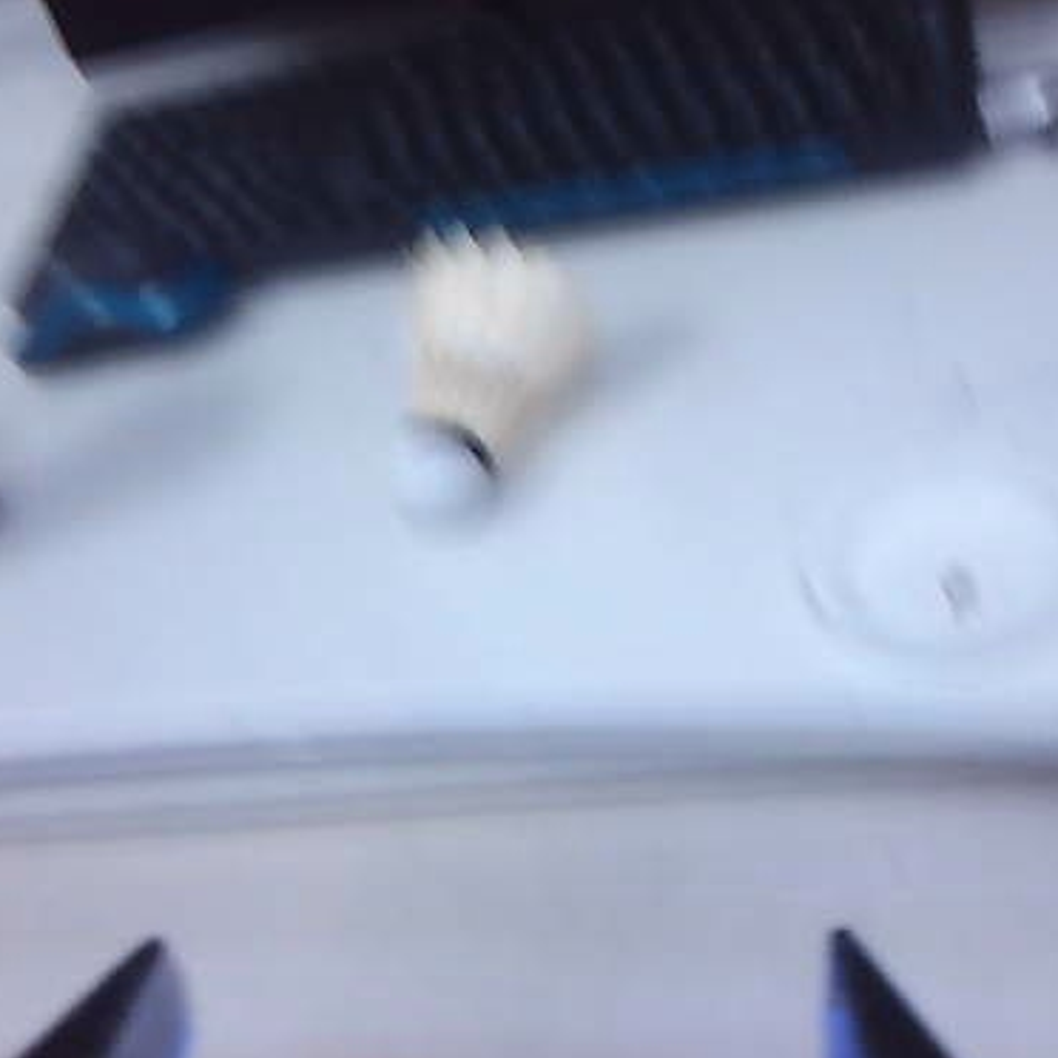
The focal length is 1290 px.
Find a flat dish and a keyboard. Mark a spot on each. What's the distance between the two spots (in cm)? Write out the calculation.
Flat dish: pixel (954, 561), depth ≈ 31.9 cm
Keyboard: pixel (536, 126), depth ≈ 55.9 cm
Difference across the image ≈ 20.6 cm
Depth difference = 55.9 − 31.9 = 24.0 cm
Distance = √(difference across the image² + depth difference²) = √(20.6² + 24.0²) = 31.6 cm
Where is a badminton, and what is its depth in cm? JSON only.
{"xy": [482, 376], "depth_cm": 39.7}
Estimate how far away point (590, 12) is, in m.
0.60
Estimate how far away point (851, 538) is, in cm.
33.5
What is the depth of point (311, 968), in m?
0.34
